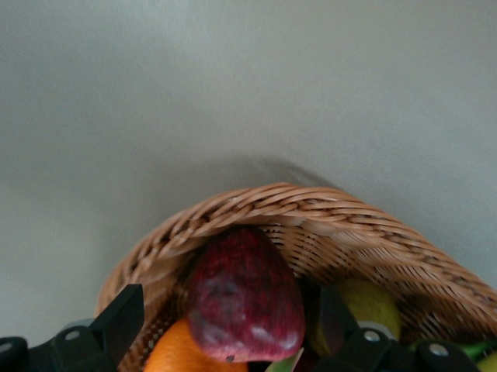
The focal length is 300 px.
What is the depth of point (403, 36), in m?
0.21
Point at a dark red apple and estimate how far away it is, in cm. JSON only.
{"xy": [245, 298], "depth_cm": 16.4}
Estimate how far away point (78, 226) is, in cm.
24.3
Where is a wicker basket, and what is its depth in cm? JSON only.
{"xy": [294, 204], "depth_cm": 16.6}
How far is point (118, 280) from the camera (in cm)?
17.9
